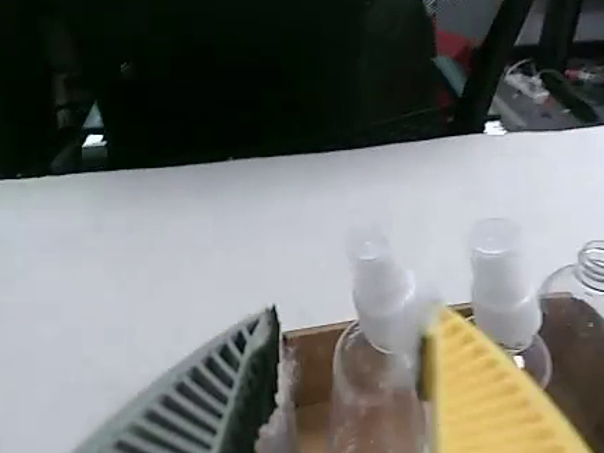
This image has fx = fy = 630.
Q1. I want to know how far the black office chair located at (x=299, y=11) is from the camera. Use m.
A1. About 0.558 m

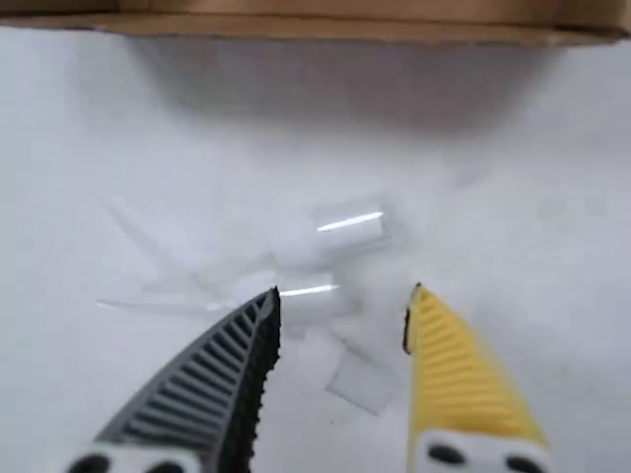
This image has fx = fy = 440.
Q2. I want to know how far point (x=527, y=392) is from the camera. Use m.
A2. About 0.182 m

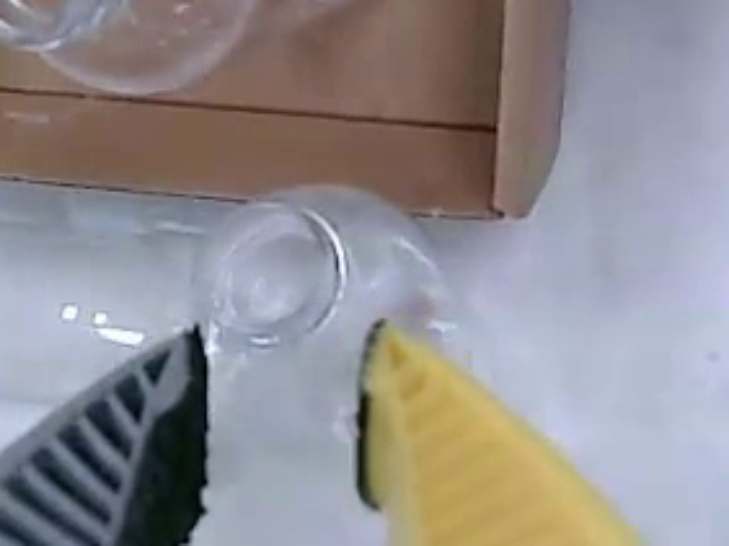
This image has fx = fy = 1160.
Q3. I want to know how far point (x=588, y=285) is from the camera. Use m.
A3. About 0.245 m

